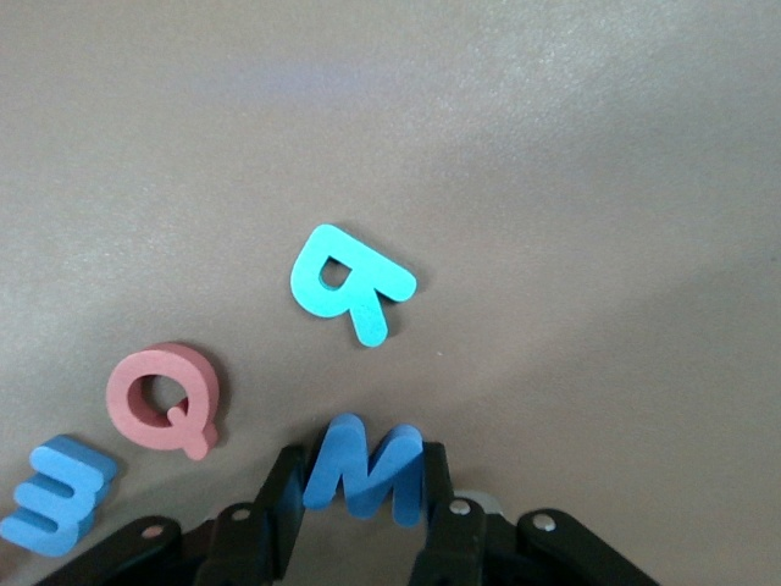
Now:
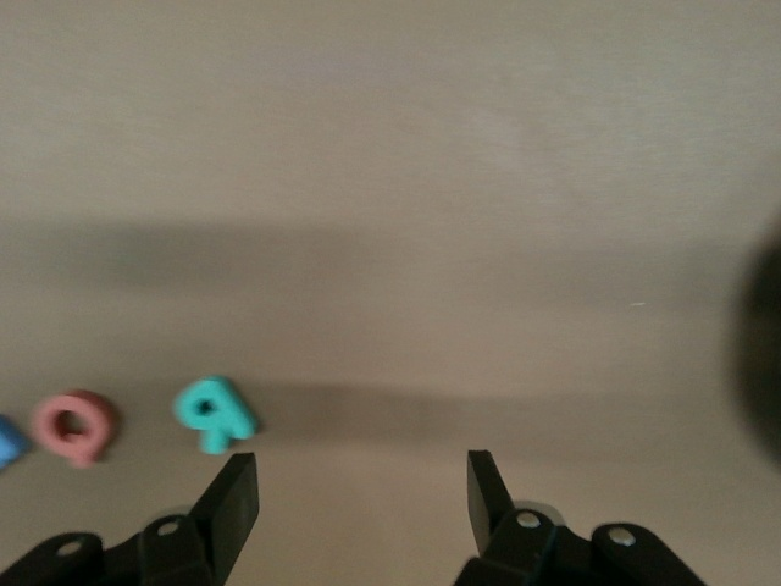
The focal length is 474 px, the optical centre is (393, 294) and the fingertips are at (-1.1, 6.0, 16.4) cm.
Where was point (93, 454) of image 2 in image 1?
[207, 432]
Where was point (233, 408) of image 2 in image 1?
[376, 253]
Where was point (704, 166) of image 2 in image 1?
out of view
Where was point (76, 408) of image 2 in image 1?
[164, 368]
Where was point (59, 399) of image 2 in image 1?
[137, 361]
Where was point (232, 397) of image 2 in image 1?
[367, 243]
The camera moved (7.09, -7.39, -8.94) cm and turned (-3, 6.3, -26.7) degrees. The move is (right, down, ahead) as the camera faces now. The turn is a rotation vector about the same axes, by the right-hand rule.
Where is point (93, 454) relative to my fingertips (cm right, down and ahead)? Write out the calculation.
Same point in image 1: (207, 432)
Lens distortion: small
Corrected for the turn = (207, 432) rotated by (3, -6.3, 26.7) degrees = (108, 299)
Parallax in y = 299 - 454 = -155 px
Pixels from centre = 299 - 294 = 5 px
Depth = (focal length × move down - pixels from centre × move ahead) / parallax = (474 × (-7.39) - 5 × (-8.94)) / (-155) = (-3502.86 - (-44.7)) / (-155) = -3458.16 / (-155) = 22.3 cm
Right of the camera ≈ -14.3 cm
Down from the camera ≈ 7.6 cm
Offset = (right, down, depth) - fingertips = (-14.3, 7.6, 22.3) - (-1.1, 6.0, 16.4) = (-13.2, 1.6, 5.9) cm
If I closed now, would that point be between the fingertips? no
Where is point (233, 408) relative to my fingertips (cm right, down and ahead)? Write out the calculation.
Same point in image 1: (376, 253)
Lens distortion: small
Corrected for the turn = (376, 253) rotated by (3, -6.3, 26.7) degrees = (351, 213)
Parallax in y = 213 - 408 = -195 px
Pixels from centre = 213 - 294 = -81 px
Depth = (focal length × move down - pixels from centre × move ahead) / parallax = (474 × (-7.39) - (-81) × (-8.94)) / (-195) = (-3502.86 - 724.14) / (-195) = -4227 / (-195) = 21.7 cm
Right of the camera = (x - centre x) × depth / focal length = (233 - 393) × 21.7 / 474 = -7.3 cm
Down from the camera = (y - centre y) × depth / focal length = (408 - 294) × 21.7 / 474 = 5.2 cm
Offset = (right, down, depth) - fingertips = (-7.3, 5.2, 21.7) - (-1.1, 6.0, 16.4) = (-6.2, -0.8, 5.3) cm
If I closed now, would that point be between the fingertips? no
